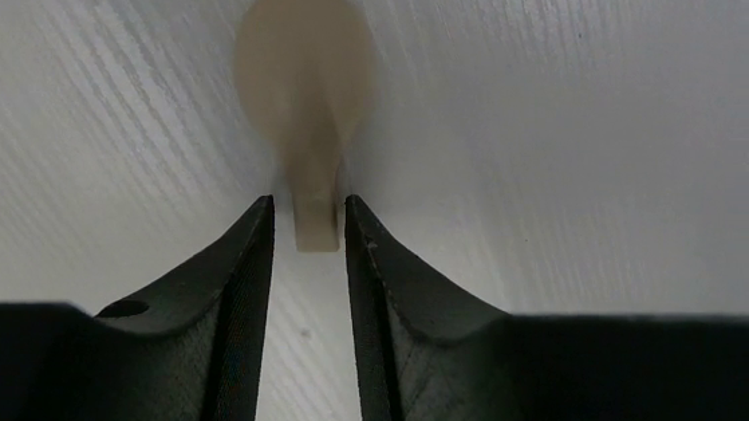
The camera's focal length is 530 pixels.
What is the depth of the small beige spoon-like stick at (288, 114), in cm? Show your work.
True size: about 3.0 cm
Edges: (245, 111), (360, 119)
Apparent size = sqrt((360 - 245)^2 + (119 - 111)^2) = 115 px
Depth = focal length * true size / apparent size = 530 * 3.0 / 115 = 13.8 cm
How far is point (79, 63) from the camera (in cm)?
13.7
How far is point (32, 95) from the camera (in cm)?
14.3
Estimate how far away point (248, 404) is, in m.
0.095
